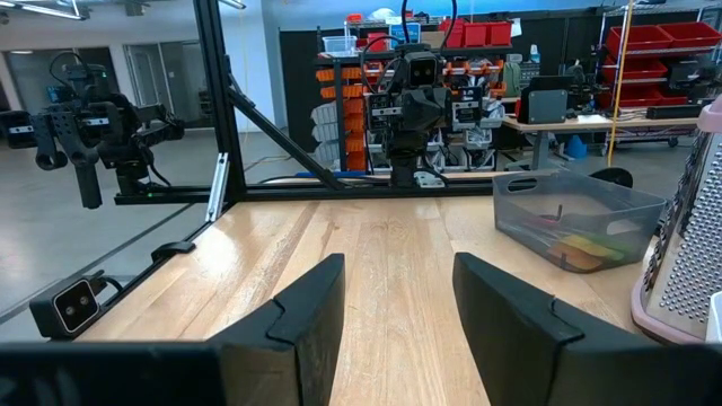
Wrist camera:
So how far away from us is the point at (561, 292) in this picture?
(A) 1.4 ft
(B) 0.1 ft
(C) 0.6 ft
(D) 0.3 ft
A
So how far away from us is the grey container @ (575, 218) in this picture?
(A) 1.4 ft
(B) 0.9 ft
A
So how far away from us is the point at (183, 44) in this picture?
(A) 32.3 ft
(B) 67.3 ft
(C) 15.5 ft
C
So how far away from us is the point at (151, 326) in this picture?
(A) 2.2 ft
(B) 1.3 ft
B
So how far away from us is the point at (516, 16) in this picture?
(A) 25.4 ft
(B) 13.3 ft
B
So how far away from us is the point at (683, 72) in this picture?
(A) 27.7 ft
(B) 11.8 ft
(C) 18.0 ft
B
What's the straight distance from the grey container @ (575, 218) over to the point at (129, 61)?
(A) 18.7 ft
(B) 12.1 ft
A
Estimate the camera's range to the point at (450, 317).
(A) 0.5 ft
(B) 1.3 ft
(C) 0.8 ft
(D) 2.0 ft
B
